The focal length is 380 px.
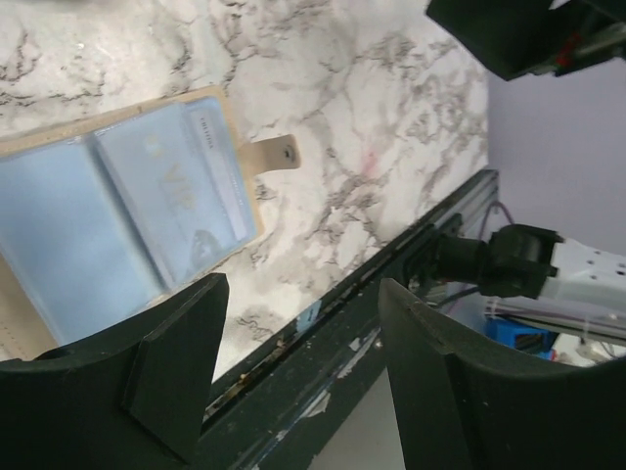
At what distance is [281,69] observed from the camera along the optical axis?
279 millimetres

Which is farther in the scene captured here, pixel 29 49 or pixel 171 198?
pixel 171 198

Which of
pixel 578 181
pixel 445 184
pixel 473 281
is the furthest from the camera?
pixel 578 181

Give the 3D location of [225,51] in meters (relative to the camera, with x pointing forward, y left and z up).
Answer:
(0.240, 0.057, 0.119)

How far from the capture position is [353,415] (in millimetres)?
423

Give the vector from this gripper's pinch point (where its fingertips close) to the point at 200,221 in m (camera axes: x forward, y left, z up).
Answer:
(0.080, 0.063, 0.029)

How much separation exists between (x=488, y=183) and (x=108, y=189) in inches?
27.12

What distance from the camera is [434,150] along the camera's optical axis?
1.701 feet

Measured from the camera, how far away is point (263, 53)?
0.869 feet

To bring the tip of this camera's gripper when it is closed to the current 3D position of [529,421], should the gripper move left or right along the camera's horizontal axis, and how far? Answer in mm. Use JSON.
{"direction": "right", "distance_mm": 35}

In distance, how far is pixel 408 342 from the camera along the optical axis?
10.4 cm

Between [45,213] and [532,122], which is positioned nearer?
[45,213]

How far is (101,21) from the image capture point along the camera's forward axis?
18.3 cm

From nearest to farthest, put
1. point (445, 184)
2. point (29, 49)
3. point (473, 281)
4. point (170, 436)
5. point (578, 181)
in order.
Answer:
point (170, 436) → point (29, 49) → point (473, 281) → point (445, 184) → point (578, 181)

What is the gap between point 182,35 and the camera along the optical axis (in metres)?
0.216

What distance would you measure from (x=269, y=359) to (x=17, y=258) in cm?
19.7

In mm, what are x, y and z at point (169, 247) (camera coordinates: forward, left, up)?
(218, 83, -4)

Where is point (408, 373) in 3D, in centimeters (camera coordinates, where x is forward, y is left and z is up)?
(10.3, -2.5, -3.6)

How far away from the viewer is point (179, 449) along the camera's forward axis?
0.336 ft

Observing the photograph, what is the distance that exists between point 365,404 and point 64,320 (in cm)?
34.8

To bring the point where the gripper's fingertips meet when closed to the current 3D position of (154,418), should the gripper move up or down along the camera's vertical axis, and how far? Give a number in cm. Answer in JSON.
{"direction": "down", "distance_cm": 2.2}

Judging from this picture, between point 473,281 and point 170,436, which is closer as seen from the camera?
point 170,436

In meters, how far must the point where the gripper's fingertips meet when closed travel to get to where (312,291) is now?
0.195

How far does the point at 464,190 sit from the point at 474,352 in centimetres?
61.2

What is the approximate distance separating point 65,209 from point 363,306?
30.6cm

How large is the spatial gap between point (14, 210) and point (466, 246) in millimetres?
488

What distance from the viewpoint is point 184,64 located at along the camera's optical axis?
0.219 m
